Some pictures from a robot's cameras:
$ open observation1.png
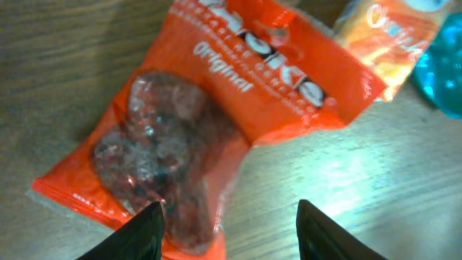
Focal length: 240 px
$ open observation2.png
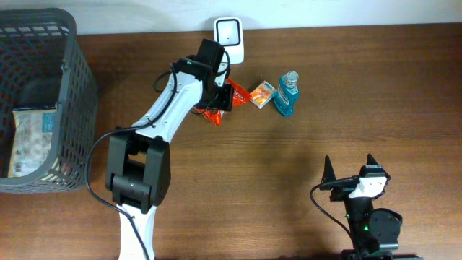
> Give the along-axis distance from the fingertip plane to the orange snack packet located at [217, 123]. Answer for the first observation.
29 millimeters
